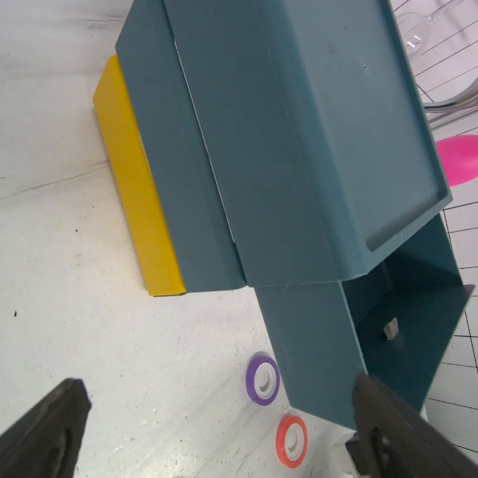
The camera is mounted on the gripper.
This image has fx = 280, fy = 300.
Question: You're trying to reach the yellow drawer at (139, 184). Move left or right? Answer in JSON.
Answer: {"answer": "left"}

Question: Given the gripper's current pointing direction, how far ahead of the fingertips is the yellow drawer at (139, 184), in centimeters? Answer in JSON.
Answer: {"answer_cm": 17.1}

